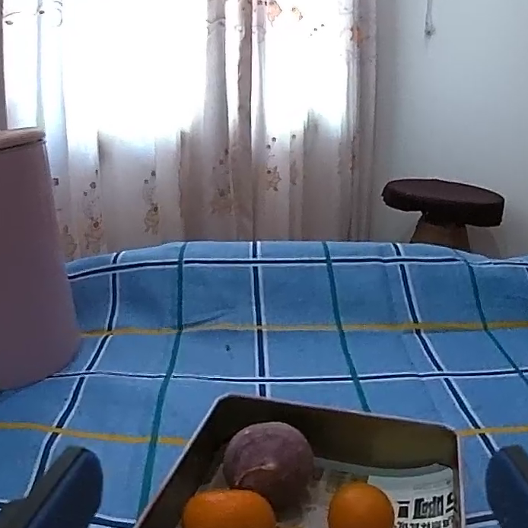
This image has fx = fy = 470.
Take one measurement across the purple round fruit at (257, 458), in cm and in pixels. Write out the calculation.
Real size ≈ 5.3 cm
Edges: (226, 444), (313, 484)
Size in the image = √((313 − 226)² + (484 − 444)²) = 96 px
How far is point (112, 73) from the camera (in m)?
1.03
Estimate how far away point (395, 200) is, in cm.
209.4
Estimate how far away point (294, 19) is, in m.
1.63
